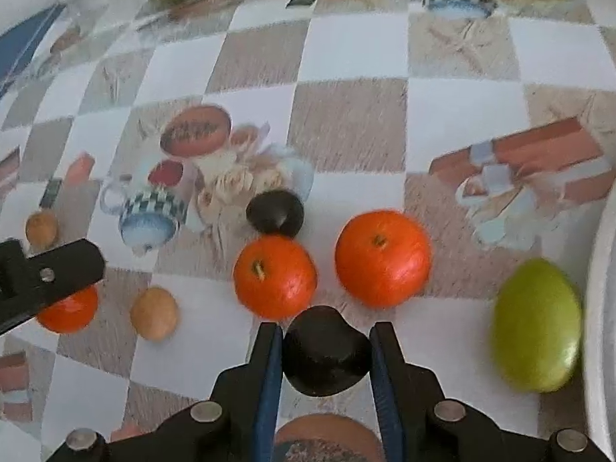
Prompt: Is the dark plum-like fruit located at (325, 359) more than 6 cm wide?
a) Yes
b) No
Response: b) No

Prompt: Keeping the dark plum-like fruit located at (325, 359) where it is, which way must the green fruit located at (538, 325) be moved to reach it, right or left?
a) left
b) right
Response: a) left

